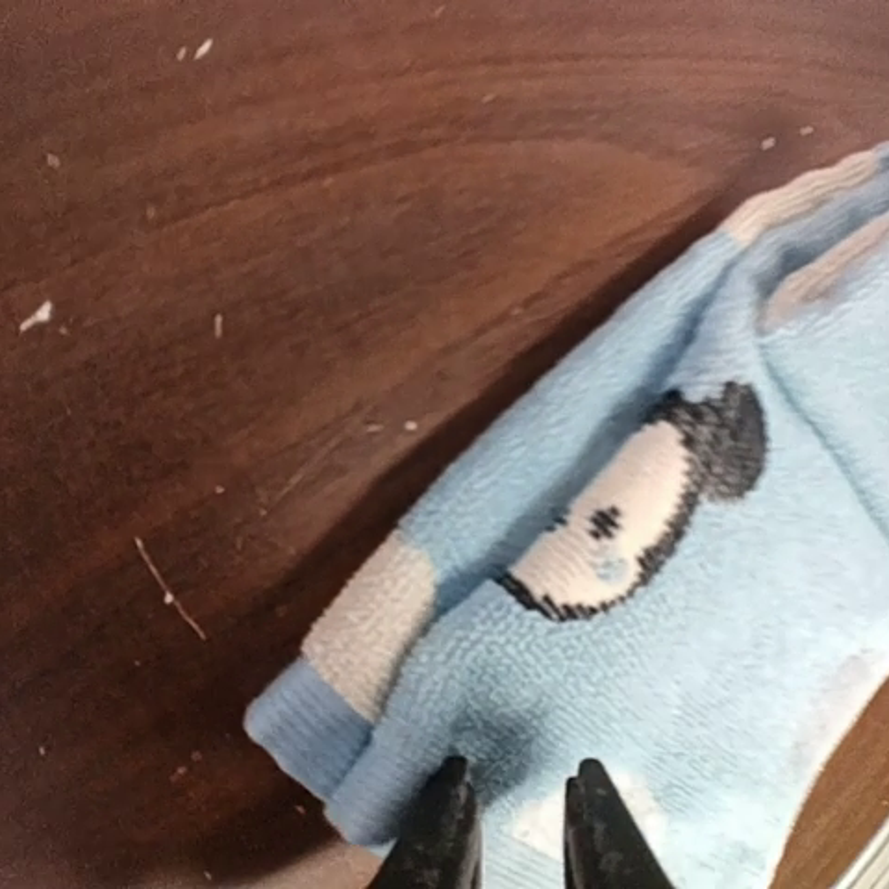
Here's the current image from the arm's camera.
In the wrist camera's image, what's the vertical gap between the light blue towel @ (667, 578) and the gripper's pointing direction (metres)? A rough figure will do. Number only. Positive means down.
-0.02
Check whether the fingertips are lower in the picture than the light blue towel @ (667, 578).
yes
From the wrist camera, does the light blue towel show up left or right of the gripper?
right
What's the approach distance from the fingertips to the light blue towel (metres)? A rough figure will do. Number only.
0.03
